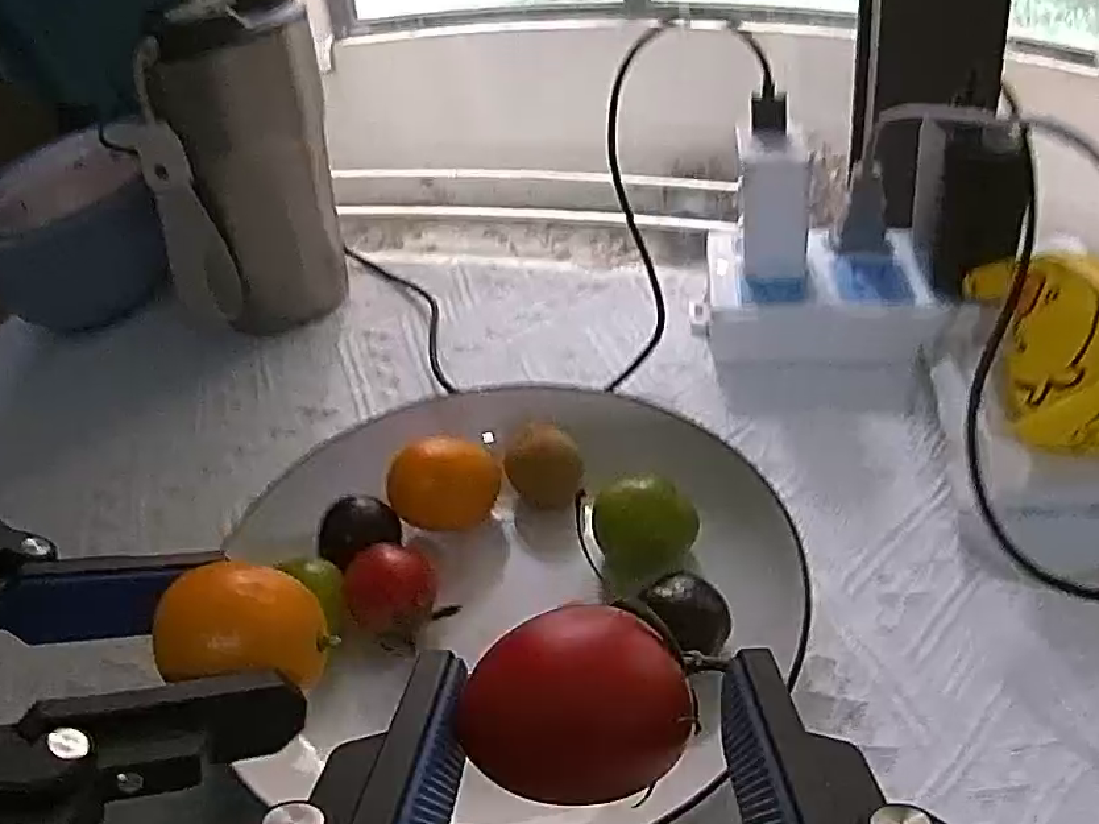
If the robot clears objects from right to left in the image, which does it pick first, the red tomato seen at column 579, row 711 or the orange seen at column 227, row 616?
the red tomato

If the red tomato seen at column 579, row 711 and the orange seen at column 227, row 616 were packed into a tray keeping their left-to-right order from the photo, which end would the orange seen at column 227, row 616 go in, left or right?
left

